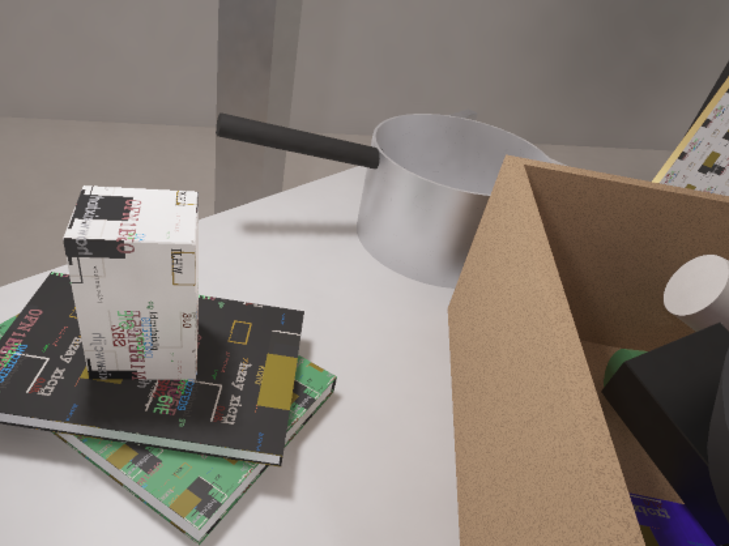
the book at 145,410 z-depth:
0.372 metres
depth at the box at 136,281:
0.341 metres
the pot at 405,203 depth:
0.582 metres
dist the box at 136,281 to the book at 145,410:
0.097 metres
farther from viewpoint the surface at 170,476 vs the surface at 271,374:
The surface at 271,374
